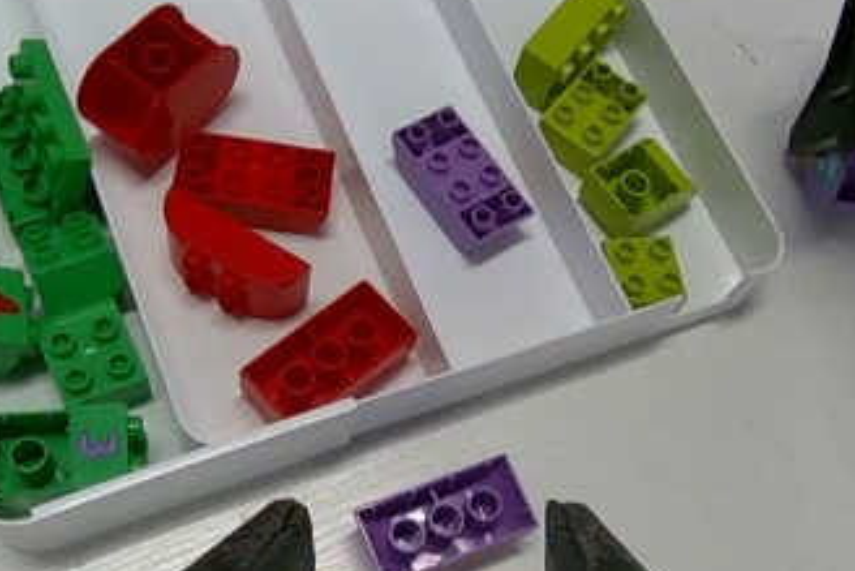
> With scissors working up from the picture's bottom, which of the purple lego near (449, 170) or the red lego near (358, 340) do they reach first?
the red lego
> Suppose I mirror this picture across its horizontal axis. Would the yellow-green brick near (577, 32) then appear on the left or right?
right
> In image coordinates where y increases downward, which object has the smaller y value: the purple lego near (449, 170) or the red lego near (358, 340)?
the purple lego
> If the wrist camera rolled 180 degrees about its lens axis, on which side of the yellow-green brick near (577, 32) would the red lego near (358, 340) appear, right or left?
right
